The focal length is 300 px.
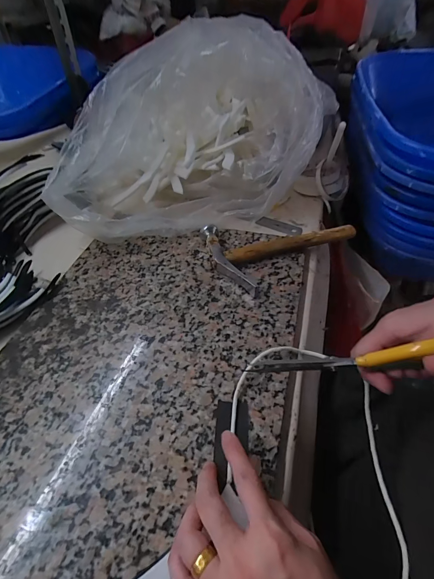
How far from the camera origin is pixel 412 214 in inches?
22.02

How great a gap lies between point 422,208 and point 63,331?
0.631m

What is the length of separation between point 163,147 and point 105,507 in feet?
1.790

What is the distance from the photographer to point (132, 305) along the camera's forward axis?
40.4cm

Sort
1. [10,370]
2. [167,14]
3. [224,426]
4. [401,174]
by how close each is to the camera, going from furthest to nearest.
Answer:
[167,14] > [401,174] > [10,370] > [224,426]

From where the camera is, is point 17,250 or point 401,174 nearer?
point 17,250

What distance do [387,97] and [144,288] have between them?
1.025m

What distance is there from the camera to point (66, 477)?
0.275 m

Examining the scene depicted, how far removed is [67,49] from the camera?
2.324ft

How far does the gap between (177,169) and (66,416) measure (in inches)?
16.80

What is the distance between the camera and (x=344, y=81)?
3.048ft

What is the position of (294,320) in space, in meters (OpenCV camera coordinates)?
(0.100, 0.040, 0.383)

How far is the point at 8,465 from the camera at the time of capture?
28.3cm

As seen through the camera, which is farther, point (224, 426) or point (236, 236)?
point (236, 236)

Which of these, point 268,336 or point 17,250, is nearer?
point 268,336

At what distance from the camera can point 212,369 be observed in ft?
1.118

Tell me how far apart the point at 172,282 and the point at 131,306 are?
2.61 inches

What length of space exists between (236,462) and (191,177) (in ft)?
1.509

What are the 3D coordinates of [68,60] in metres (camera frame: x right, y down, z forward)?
(-0.363, -0.561, 0.724)

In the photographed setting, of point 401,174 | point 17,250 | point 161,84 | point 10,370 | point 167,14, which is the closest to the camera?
point 10,370

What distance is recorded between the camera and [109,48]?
0.966 m

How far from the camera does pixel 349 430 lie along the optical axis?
0.383m

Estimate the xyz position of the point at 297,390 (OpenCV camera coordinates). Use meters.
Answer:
(0.091, 0.114, 0.332)
